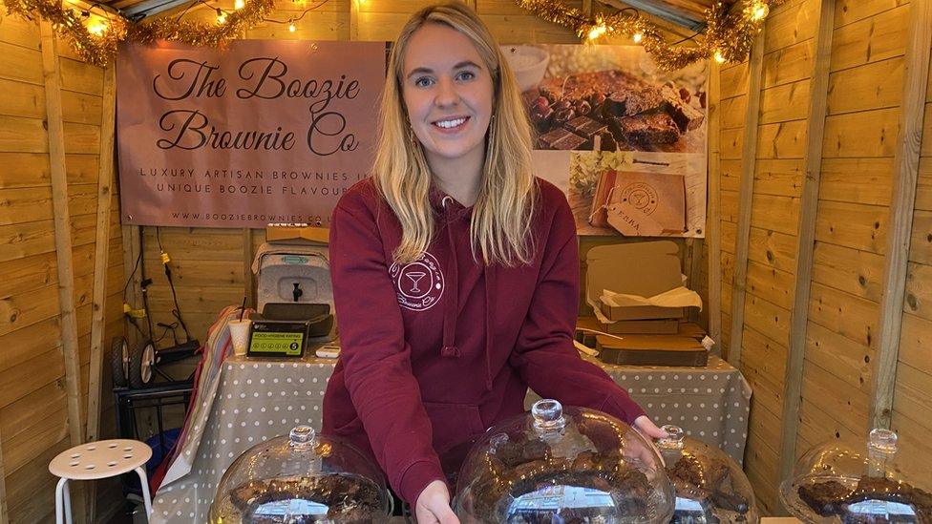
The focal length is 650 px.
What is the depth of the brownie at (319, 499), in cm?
94.4
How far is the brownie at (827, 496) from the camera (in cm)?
101.3
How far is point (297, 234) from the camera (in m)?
2.994
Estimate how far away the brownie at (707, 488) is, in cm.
98.9
